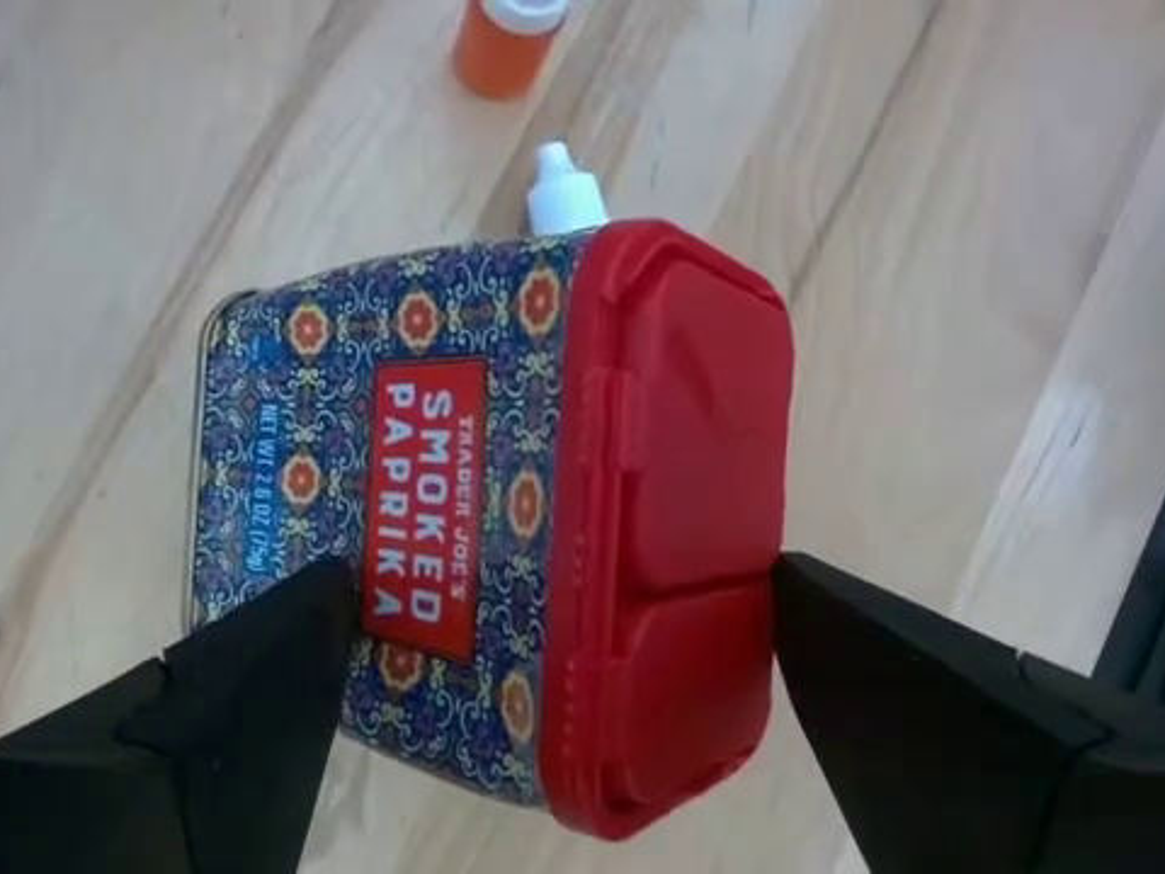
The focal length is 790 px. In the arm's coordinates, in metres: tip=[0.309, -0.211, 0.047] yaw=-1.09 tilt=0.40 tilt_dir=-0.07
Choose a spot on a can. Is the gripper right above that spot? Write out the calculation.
Can: pixel (489, 525)
Where the gripper would land: (554, 582)
Offset right in the image ≈ -0.013 m
Offset up in the image ≈ 0.010 m
Image right, in the arm's axes = (cos(yaw), sin(yaw)) = (cos(-1.09), sin(-1.09)) = (0.462, -0.887)
Image up, in the arm's axes = (-sin(yaw), cos(yaw)) = (0.887, 0.462)
Move = offset right * image right + offset up * image up = -0.013 * (0.462, -0.887) + 0.010 * (0.887, 0.462) = (0.003, 0.016) m
Goal = tip + move = (0.309, -0.211) + (0.003, 0.016) = (0.312, -0.195) m
Length of the move = sqrt(0.003^2 + 0.016^2) = 0.016 m
Lined up (within 0.02 m)? 0.016 < 0.02, so yes
